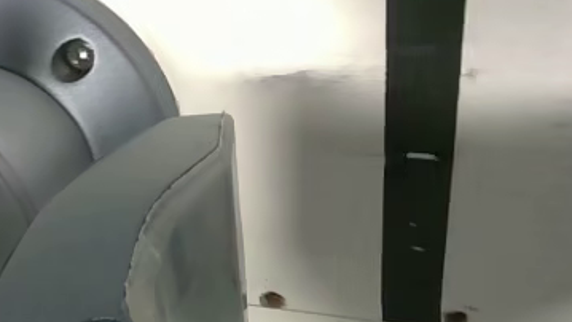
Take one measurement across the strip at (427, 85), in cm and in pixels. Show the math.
Actual size ≈ 1.9 cm
Edges: (386, 83), (458, 88)
Size in pixels = √((458 - 386)² + (88 - 83)²) = 72 px
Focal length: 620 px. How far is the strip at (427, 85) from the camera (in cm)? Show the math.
Depth = focal length × actual size / size in pixels = 620 × 1.9 / 72 = 16.4 cm
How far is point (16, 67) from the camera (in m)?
0.180
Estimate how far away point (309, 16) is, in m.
0.172
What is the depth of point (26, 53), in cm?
18.0
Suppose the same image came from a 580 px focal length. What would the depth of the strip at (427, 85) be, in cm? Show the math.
Depth = focal length × actual size / size in pixels = 580 × 1.9 / 72 = 15.3 cm
